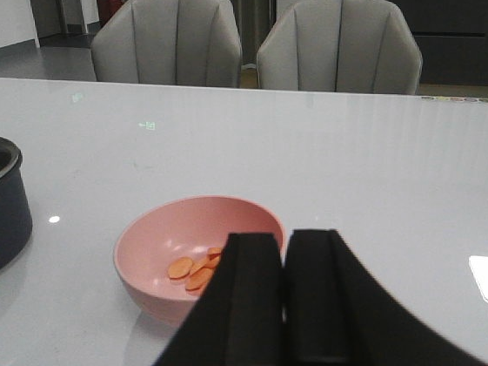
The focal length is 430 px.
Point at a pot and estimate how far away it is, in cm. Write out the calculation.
Location: (13, 213)
Edges: (14, 145), (14, 257)
Span in pixels = 257 - 145 = 112 px
Actual span: about 10.7 cm
Depth = focal length * actual span / span in pixels = 430 * 10.7 / 112 = 41.1 cm
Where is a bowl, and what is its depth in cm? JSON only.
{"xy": [183, 227], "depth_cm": 38.8}
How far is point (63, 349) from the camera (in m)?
0.31
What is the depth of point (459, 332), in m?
0.33
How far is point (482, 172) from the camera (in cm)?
56.7
